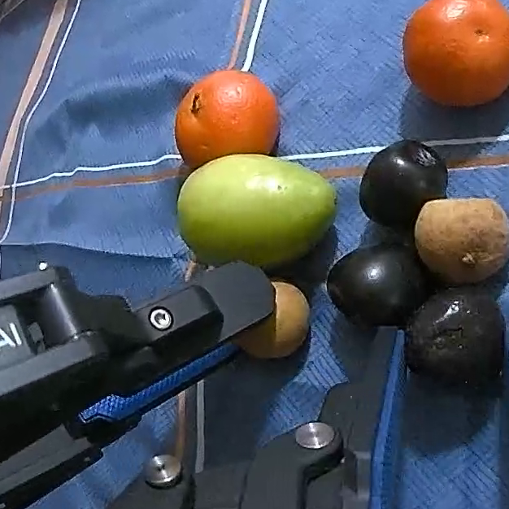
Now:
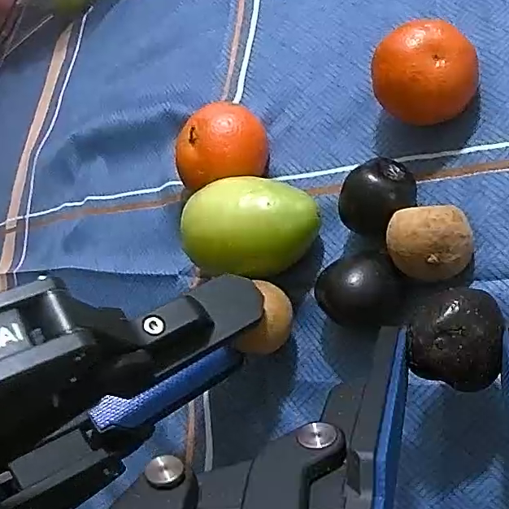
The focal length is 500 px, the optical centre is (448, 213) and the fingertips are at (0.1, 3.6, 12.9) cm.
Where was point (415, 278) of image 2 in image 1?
[446, 278]
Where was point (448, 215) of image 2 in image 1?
[488, 211]
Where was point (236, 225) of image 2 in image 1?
[241, 209]
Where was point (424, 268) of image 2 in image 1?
[458, 268]
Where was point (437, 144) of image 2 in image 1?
[472, 129]
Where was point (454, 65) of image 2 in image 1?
[498, 42]
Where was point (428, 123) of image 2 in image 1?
[464, 104]
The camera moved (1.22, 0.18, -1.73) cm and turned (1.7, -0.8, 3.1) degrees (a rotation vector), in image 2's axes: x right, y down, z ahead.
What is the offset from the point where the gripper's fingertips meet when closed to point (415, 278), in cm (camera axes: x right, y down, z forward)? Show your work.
In image 1: (446, 278)
Lens distortion: small
Corrected for the turn = (446, 278) rotated by (-1.7, 0.8, -3.1) degrees = (457, 293)
Disparity in x = 457 - 415 = 42 px
Pixels from centre = 457 - 448 = 9 px
Depth = (focal length · move right - pixels from centre · move ahead) / disparity = (500 · 1.22 - 9 · (-1.73)) / 42 = (610 - (-15.57)) / 42 = 625.57 / 42 = 14.9 cm
Right of the camera = (x - centre x) · depth / focal length = (415 - 448) · 14.9 / 500 = -1.0 cm
Down from the camera = (y - centre y) · depth / focal length = (278 - 213) · 14.9 / 500 = 1.9 cm
Offset = (right, down, depth) - fingertips = (-1.0, 1.9, 14.9) - (0.1, 3.6, 12.9) = (-1.1, -1.7, 2.0) cm
Between the fingers? no
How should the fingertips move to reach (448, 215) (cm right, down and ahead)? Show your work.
In image 1: (488, 211)
Lens distortion: small
Corrected for the turn = (488, 211) rotated by (-1.7, 0.8, -3.1) degrees = (495, 223)
Disparity in x = 495 - 448 = 47 px
Pixels from centre = 495 - 448 = 47 px
Depth = (focal length · move right - pixels from centre · move ahead) / disparity = (500 · 1.22 - 47 · (-1.73)) / 47 = (610 - (-81.31)) / 47 = 691.31 / 47 = 14.7 cm
Right of the camera = (x - centre x) · depth / focal length = (448 - 448) · 14.7 / 500 = 0.0 cm
Down from the camera = (y - centre y) · depth / focal length = (215 - 213) · 14.7 / 500 = 0.1 cm
Offset = (right, down, depth) - fingertips = (0.0, 0.1, 14.7) - (0.1, 3.6, 12.9) = (-0.1, -3.5, 1.8) cm
Between the fingers? no
